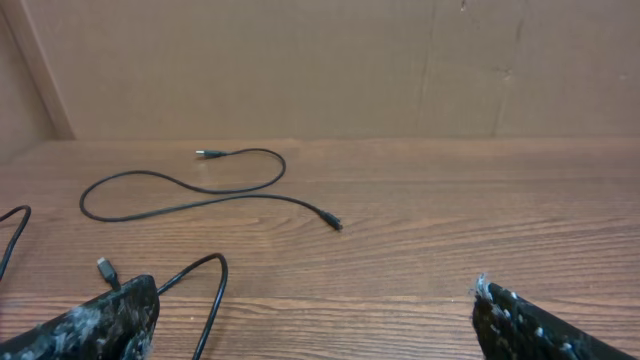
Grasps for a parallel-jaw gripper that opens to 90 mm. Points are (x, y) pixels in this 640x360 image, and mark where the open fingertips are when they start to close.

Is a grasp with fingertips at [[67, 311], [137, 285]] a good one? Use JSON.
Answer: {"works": false, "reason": "misses"}

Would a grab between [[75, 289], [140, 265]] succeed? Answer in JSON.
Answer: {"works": true}

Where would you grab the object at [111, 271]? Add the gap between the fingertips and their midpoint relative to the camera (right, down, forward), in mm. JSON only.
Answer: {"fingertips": [[91, 283], [126, 265]], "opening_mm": 33, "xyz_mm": [-213, 95, 324]}

